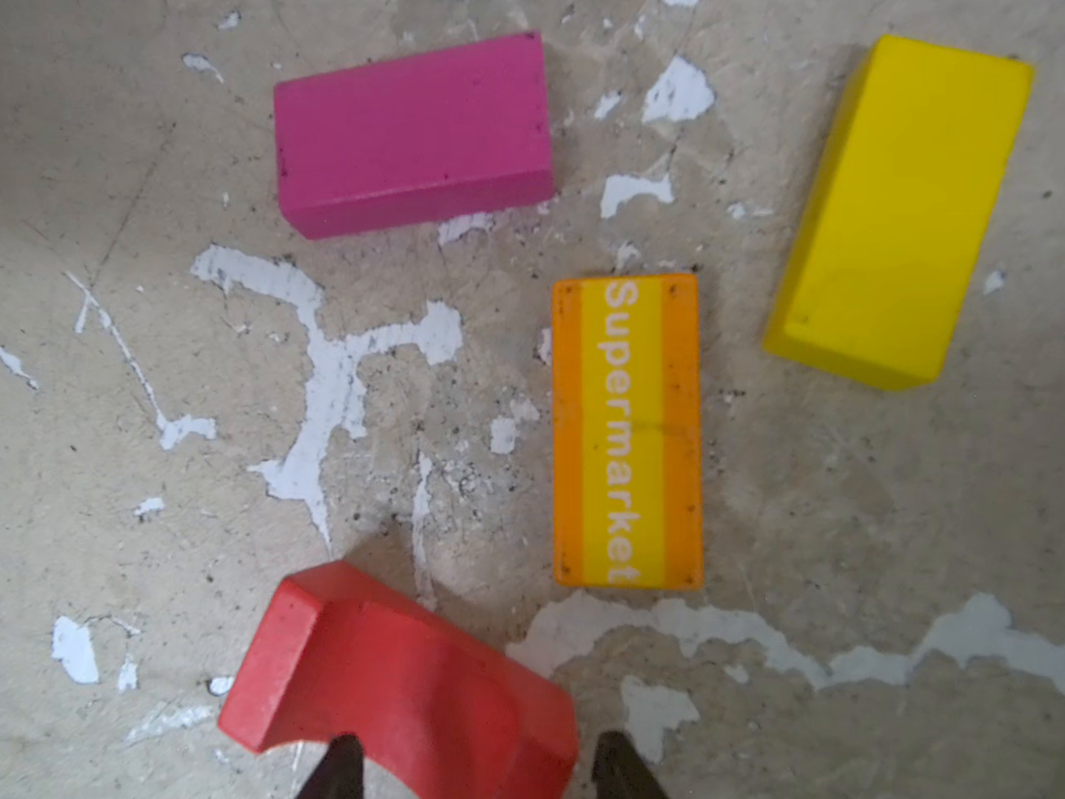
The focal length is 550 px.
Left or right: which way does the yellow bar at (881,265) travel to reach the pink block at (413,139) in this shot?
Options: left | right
left
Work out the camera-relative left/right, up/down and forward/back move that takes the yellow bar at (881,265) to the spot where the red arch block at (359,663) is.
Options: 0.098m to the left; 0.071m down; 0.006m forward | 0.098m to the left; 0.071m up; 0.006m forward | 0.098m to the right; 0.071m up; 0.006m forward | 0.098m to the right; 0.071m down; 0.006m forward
0.098m to the left; 0.071m down; 0.006m forward
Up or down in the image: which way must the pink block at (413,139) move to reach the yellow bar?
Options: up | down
down
